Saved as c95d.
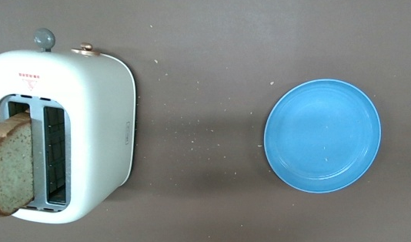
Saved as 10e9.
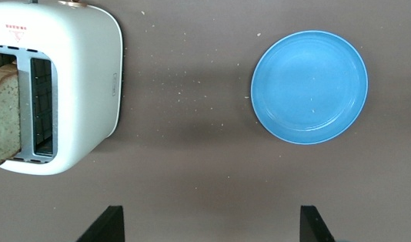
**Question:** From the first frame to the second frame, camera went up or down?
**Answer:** Down.

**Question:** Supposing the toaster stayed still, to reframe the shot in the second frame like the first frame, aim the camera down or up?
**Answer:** Up.

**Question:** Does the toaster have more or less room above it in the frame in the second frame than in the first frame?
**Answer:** Less.

